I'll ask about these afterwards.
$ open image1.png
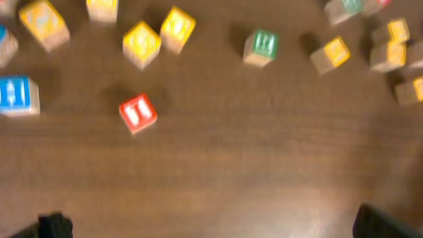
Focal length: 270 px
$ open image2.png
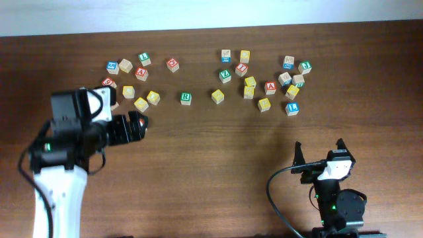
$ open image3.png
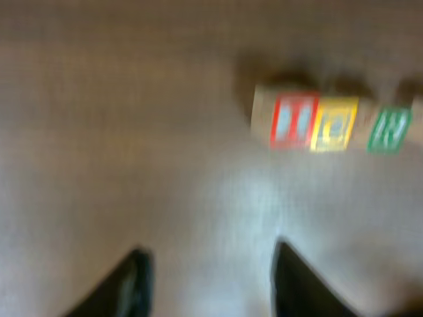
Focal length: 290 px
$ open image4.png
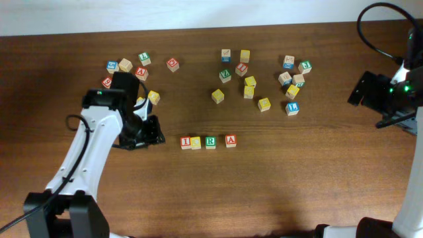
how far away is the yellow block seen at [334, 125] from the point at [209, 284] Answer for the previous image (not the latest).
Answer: 18.8 centimeters.
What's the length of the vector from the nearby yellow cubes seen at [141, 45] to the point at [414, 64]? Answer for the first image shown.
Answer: 42.9 centimeters.
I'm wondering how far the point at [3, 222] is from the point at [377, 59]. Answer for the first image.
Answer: 52.0 centimeters.
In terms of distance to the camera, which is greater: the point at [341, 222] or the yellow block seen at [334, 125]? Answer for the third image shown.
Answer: The point at [341, 222].
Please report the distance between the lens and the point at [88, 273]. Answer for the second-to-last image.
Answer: 23.4 centimeters.
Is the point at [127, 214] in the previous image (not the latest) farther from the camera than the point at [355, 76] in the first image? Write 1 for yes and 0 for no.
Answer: 0
